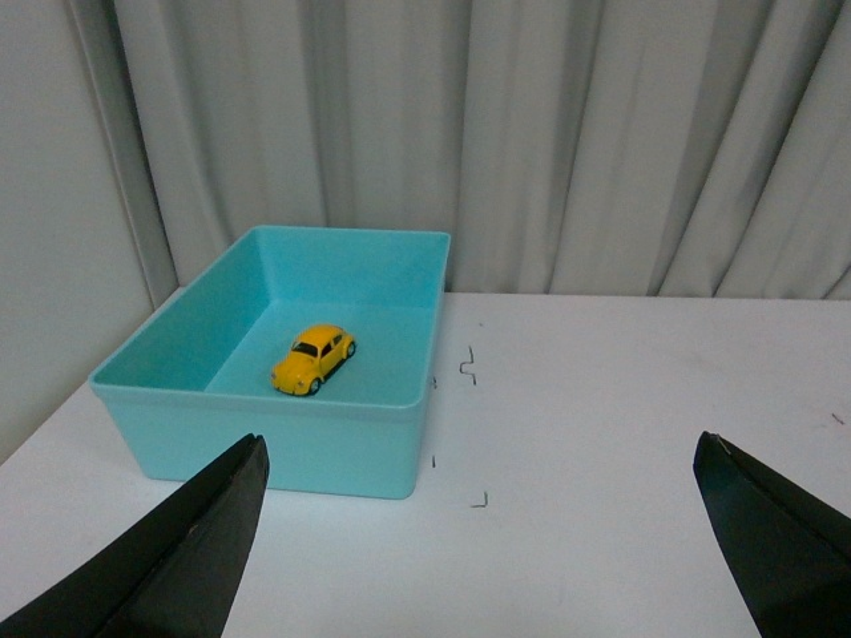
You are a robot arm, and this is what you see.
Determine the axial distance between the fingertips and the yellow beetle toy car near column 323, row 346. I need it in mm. About 353 millimeters, forward only.
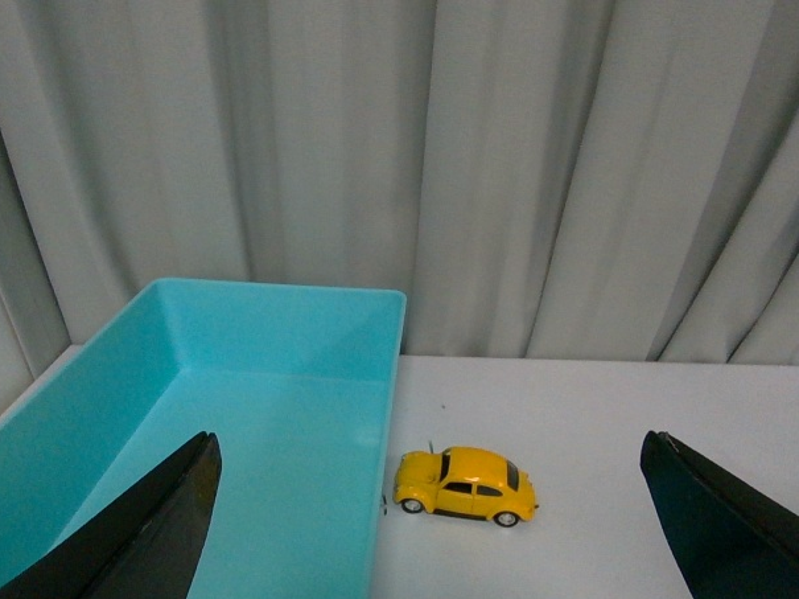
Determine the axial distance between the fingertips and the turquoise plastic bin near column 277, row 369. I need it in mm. About 364 millimeters, forward only.
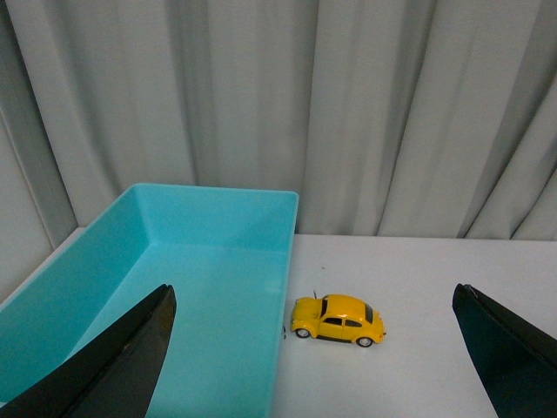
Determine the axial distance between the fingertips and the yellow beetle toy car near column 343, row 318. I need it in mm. About 191 millimeters, forward only.
